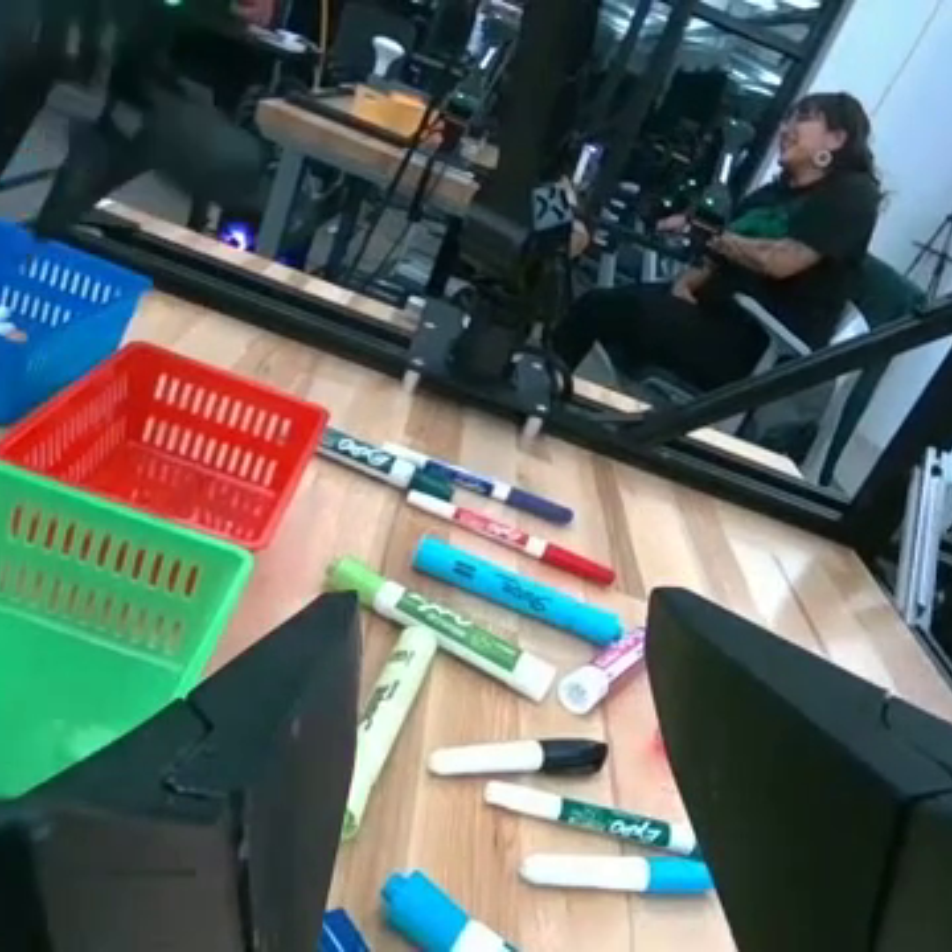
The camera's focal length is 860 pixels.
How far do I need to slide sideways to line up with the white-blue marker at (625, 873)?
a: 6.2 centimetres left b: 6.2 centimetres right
b
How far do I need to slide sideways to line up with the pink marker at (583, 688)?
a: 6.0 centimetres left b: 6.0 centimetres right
b
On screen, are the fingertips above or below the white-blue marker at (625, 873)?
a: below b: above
b
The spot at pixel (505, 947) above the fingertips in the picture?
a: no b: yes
a
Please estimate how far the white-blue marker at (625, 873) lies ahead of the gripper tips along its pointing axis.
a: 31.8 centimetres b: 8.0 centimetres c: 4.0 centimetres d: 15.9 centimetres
d
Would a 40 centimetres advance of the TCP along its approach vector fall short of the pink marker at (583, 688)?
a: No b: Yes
a
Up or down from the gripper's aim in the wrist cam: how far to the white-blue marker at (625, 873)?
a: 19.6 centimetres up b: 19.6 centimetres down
b
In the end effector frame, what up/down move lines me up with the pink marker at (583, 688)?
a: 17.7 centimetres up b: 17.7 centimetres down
b
